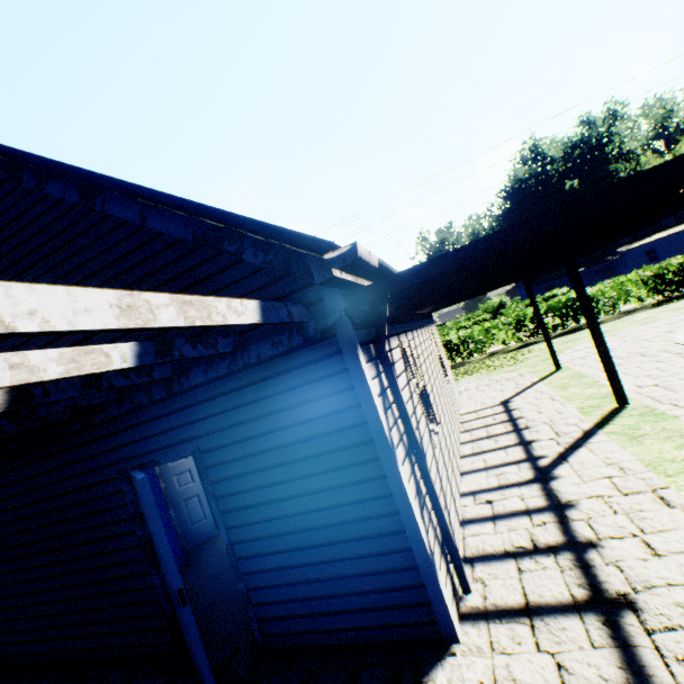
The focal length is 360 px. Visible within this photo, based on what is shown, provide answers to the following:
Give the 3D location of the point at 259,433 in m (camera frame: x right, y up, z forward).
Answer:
(-0.82, -0.91, 3.55)

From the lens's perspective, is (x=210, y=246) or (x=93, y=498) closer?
(x=210, y=246)

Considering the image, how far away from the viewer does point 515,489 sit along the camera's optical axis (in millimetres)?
5196

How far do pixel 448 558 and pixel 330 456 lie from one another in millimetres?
1701

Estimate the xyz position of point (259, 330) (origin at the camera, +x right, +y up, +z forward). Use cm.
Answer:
(-80, 11, 347)

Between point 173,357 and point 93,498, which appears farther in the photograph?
point 93,498

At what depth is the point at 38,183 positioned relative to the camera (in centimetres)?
368

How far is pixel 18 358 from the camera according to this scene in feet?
5.78

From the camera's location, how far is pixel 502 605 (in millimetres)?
3292

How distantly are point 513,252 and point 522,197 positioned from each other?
7400 cm

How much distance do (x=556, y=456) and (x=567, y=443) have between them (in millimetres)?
484

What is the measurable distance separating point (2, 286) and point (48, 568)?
18.3ft

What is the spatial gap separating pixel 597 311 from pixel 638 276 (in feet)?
7.77

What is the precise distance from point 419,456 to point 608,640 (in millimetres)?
1864

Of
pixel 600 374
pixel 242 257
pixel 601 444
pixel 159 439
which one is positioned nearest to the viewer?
pixel 242 257

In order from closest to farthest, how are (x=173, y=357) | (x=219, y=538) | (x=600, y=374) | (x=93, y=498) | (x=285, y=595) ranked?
(x=173, y=357), (x=285, y=595), (x=93, y=498), (x=219, y=538), (x=600, y=374)

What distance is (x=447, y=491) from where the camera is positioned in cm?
482

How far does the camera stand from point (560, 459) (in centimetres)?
563

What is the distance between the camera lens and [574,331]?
18.1m

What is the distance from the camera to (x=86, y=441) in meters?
4.31

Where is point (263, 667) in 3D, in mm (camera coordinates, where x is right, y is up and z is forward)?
(-778, -3233, 3533)

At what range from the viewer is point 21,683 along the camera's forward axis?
4660 mm

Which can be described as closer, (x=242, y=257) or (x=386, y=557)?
(x=242, y=257)
